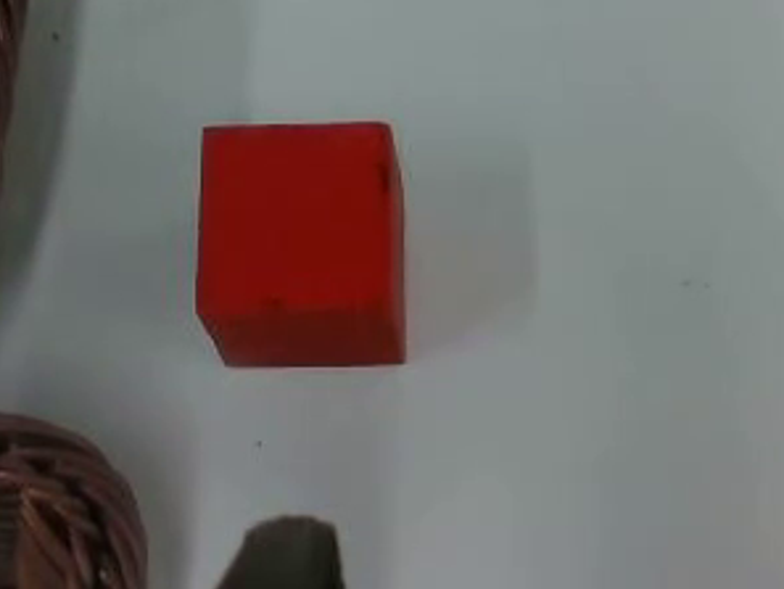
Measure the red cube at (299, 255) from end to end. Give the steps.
Real size ≈ 6.5 cm
Endpoints: (299, 125), (299, 365)
Size in the image = 365 − 125 = 240 px
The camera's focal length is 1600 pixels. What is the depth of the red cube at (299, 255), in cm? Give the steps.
Distance from the camera = focal length × real size ÷ size in the image = 1600 × 6.5 ÷ 240 = 43.3 cm
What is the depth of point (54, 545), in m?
0.35
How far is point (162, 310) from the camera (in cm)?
44.0
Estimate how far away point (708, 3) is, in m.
0.47
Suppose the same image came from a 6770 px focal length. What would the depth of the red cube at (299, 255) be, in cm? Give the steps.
Distance from the camera = focal length × real size ÷ size in the image = 6770 × 6.5 ÷ 240 = 183.4 cm
